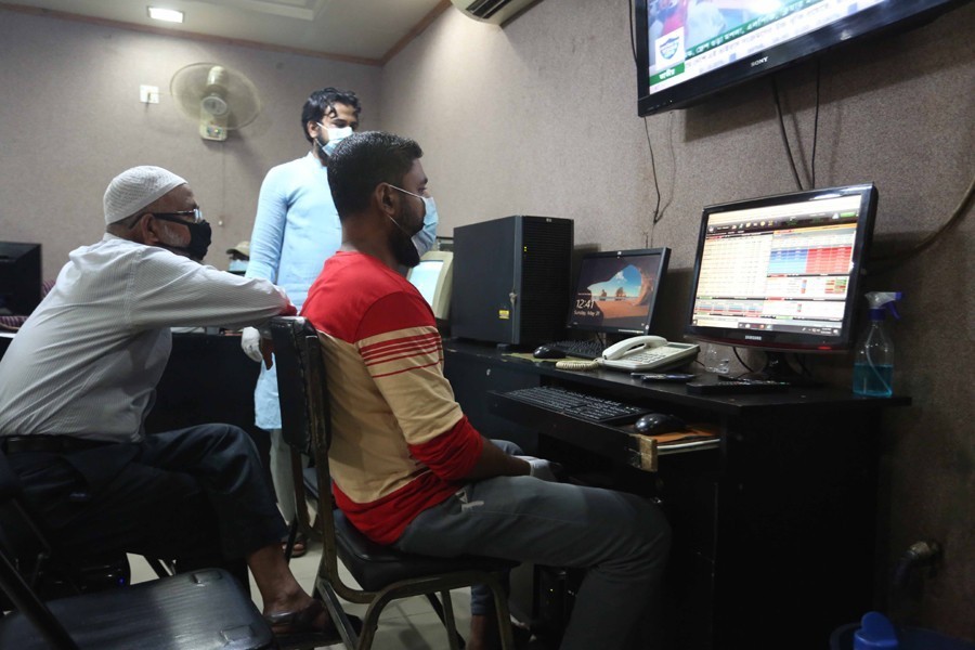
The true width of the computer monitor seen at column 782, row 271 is 1.4 feet.
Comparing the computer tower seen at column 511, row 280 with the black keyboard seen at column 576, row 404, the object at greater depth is the computer tower.
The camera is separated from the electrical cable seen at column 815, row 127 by 8.0 feet.
